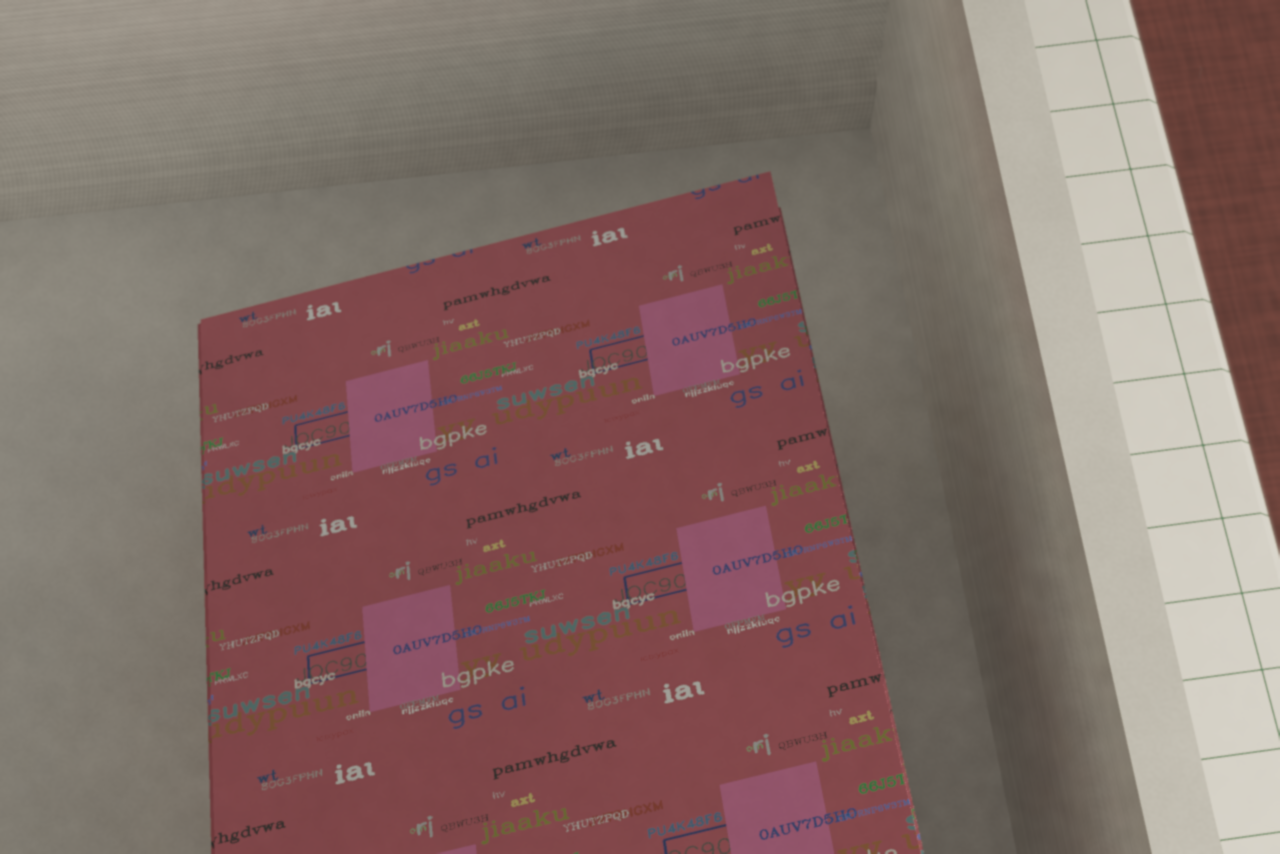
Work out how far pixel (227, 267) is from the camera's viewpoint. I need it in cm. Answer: 71.1 centimetres
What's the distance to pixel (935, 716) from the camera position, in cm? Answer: 66.4 centimetres
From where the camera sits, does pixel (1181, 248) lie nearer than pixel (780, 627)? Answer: nope
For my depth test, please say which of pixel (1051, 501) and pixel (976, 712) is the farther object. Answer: pixel (976, 712)
